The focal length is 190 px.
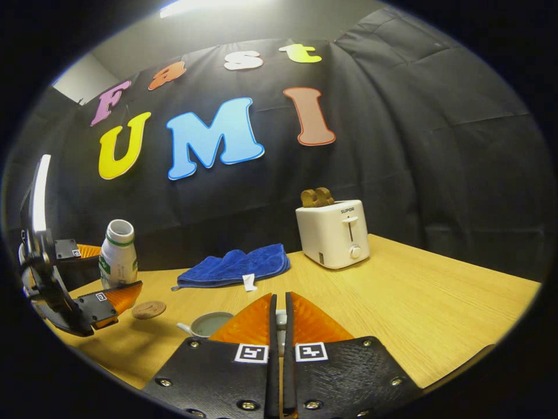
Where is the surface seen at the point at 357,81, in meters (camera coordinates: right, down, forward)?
(0.412, -0.761, 0.701)

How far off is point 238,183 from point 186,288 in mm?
438

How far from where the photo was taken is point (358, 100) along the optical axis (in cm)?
71.0

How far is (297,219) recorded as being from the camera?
0.603 metres

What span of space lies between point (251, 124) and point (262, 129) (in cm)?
5.3

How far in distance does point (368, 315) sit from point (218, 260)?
0.476 m

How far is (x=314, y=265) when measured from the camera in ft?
1.556

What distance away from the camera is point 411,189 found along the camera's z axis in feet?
1.845

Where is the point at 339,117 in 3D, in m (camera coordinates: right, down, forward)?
(0.281, -0.484, 0.739)

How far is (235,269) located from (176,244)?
1.189 ft

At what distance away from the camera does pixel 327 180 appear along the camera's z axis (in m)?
0.710

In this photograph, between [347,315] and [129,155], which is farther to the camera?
[129,155]

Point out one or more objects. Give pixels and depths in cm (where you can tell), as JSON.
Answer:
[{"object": "blue cloth", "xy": [233, 267], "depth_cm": 43.8}, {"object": "toaster", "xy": [333, 233], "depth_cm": 40.3}, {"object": "table", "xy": [425, 302]}, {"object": "little round coaster", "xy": [149, 309], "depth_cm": 26.5}]

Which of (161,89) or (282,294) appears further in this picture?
(161,89)

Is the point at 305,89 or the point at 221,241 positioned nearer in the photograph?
the point at 221,241

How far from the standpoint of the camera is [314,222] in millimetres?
456

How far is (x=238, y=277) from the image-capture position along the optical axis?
40.6 centimetres

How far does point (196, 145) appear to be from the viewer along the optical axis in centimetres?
66.2
